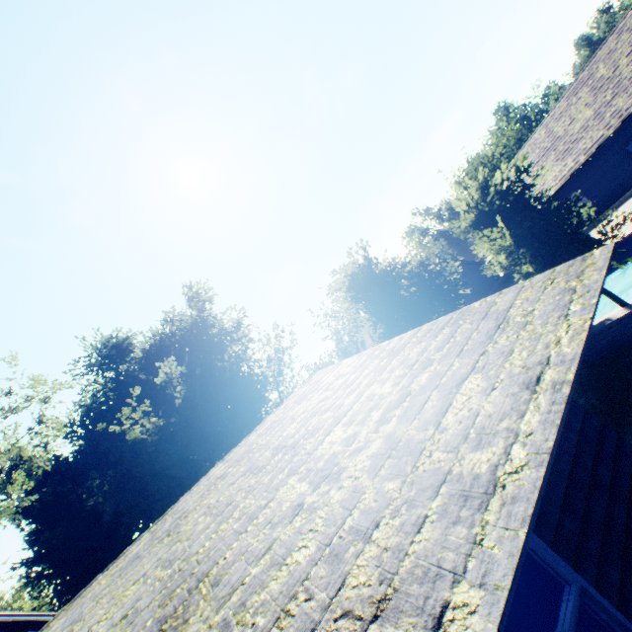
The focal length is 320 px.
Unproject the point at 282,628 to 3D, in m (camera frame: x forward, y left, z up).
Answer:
(2.02, 0.21, -2.00)

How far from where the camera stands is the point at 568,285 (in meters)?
3.50

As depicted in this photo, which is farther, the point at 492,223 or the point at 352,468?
the point at 492,223

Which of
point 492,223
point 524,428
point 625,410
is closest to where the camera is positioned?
point 524,428

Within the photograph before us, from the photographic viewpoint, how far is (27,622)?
10.5m

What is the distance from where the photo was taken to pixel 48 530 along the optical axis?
1132 inches

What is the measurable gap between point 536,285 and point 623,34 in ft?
98.4

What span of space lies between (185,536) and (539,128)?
1387 inches

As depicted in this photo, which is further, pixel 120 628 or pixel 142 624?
pixel 120 628

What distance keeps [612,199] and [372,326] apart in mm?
21078

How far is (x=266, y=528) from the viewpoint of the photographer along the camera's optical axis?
3.32 meters

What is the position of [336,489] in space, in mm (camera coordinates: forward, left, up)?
(3062, -196, -1680)

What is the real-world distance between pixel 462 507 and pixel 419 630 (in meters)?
0.67

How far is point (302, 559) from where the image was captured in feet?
8.16

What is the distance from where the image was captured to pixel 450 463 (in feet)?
7.56

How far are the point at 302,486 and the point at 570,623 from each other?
2.66 m

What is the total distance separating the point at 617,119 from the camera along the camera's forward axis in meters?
20.0

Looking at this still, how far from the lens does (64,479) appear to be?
3184 centimetres

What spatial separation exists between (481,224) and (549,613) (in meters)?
9.57

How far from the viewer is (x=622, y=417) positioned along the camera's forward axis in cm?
677

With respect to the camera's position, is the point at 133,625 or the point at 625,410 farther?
the point at 625,410

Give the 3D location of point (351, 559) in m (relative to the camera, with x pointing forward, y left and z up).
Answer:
(2.15, -0.24, -1.65)

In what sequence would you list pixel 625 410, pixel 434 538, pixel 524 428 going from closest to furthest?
1. pixel 434 538
2. pixel 524 428
3. pixel 625 410
